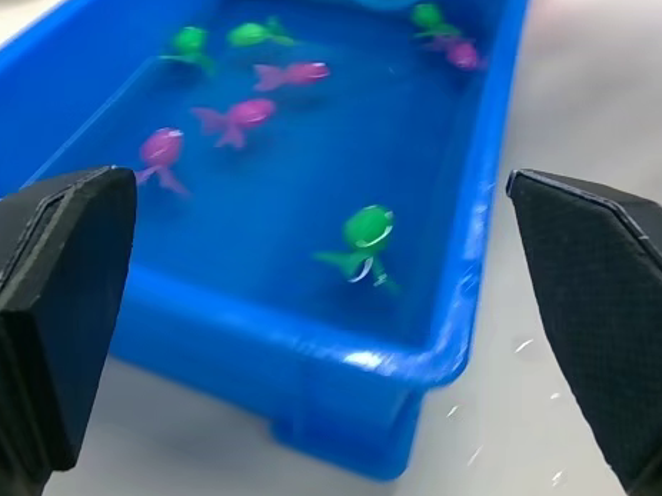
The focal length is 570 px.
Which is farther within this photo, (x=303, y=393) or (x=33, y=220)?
(x=303, y=393)

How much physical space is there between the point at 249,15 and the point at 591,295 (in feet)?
1.039

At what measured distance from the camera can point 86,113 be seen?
25.2cm

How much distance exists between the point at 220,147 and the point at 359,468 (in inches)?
6.36

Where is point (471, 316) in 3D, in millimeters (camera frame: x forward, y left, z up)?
(152, -36, -18)

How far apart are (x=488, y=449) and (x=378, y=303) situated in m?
0.062

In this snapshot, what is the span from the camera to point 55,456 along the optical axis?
68 millimetres

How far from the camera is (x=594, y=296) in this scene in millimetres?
79

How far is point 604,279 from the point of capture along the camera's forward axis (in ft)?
0.252

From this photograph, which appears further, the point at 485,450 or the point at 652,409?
the point at 485,450

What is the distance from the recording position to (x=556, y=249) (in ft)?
0.289

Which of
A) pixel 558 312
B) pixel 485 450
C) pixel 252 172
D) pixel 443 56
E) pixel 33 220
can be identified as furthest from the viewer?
pixel 443 56

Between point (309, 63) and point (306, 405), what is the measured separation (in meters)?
0.212

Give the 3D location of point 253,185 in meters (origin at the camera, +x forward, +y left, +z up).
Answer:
(0.259, 0.037, 0.029)

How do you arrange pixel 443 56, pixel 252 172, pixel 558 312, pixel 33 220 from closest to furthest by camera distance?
pixel 33 220 < pixel 558 312 < pixel 252 172 < pixel 443 56

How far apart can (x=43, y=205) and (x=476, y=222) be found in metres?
0.131

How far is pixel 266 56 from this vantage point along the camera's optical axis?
323 millimetres

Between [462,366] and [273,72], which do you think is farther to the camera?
[273,72]

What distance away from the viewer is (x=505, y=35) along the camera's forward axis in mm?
246

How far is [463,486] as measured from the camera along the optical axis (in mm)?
184

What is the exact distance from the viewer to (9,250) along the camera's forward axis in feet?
0.203

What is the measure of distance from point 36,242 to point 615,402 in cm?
7.5

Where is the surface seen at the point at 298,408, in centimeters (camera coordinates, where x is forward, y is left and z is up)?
(17.5, 1.1, -4.9)
